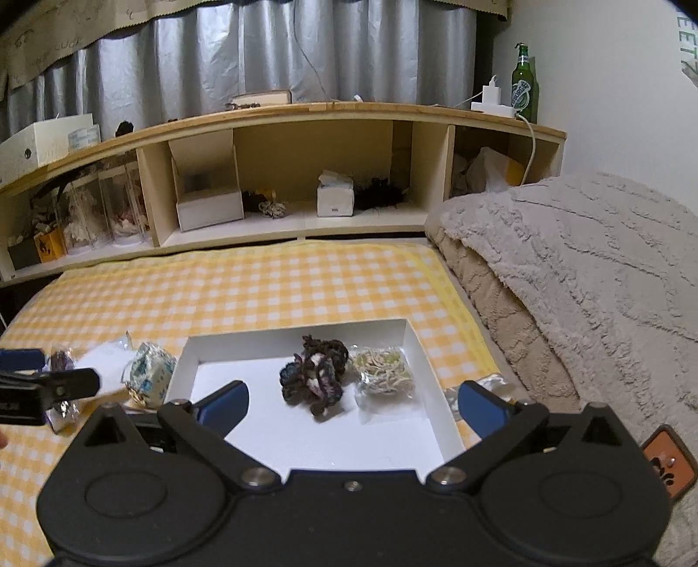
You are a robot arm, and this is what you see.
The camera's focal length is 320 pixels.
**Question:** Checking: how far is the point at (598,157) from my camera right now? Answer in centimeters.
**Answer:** 55.6 centimeters.

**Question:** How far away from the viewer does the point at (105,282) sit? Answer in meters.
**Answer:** 0.577 meters.

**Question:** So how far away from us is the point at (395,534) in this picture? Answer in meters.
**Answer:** 0.042 meters.

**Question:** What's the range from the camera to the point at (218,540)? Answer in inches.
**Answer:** 1.5 inches.

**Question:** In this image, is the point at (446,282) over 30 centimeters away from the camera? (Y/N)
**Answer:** Y.

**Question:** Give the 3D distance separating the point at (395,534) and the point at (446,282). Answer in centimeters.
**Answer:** 59.2 centimeters.

